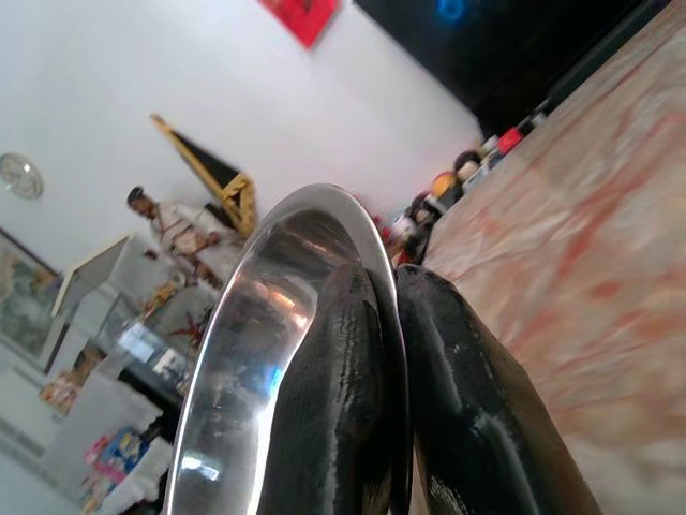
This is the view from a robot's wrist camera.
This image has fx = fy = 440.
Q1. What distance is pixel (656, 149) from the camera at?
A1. approx. 36.5 cm

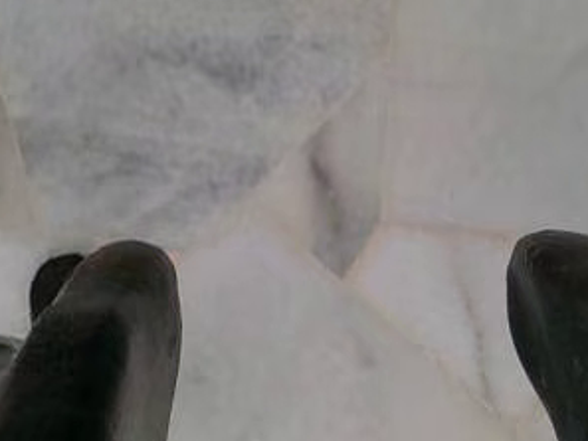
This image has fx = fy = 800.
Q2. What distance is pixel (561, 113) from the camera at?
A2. approx. 70.2 cm

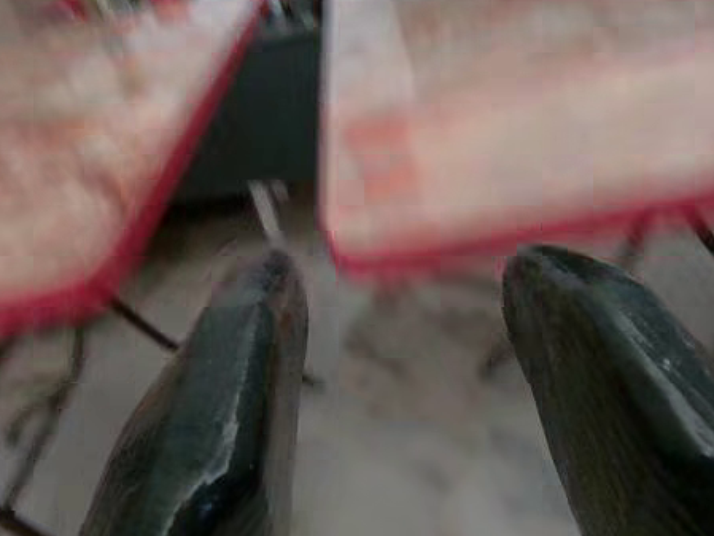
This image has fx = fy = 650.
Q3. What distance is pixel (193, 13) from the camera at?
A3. approx. 81.5 cm

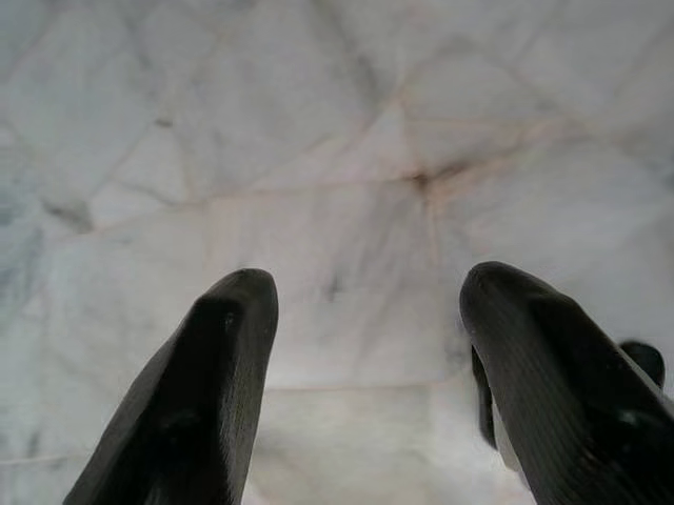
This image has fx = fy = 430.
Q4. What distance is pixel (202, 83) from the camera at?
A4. approx. 82.4 cm

